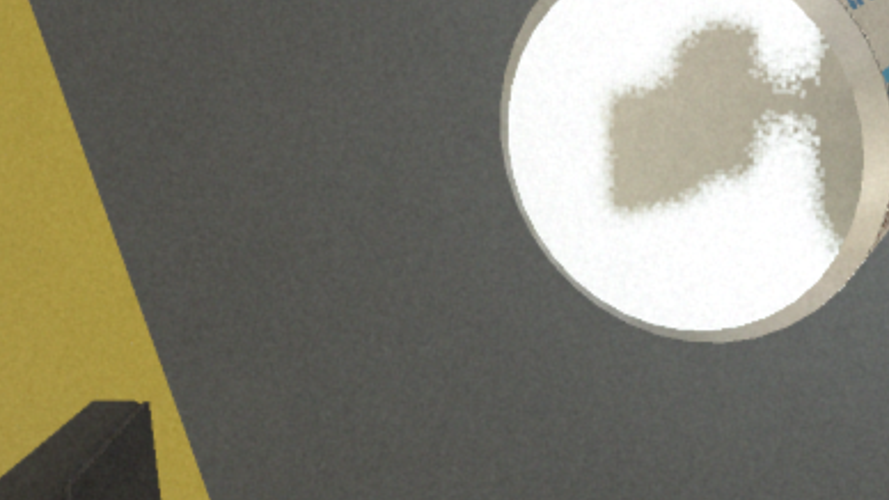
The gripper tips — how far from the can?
around 8.8 cm

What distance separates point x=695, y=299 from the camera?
around 21.5 cm

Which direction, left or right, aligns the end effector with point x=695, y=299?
right

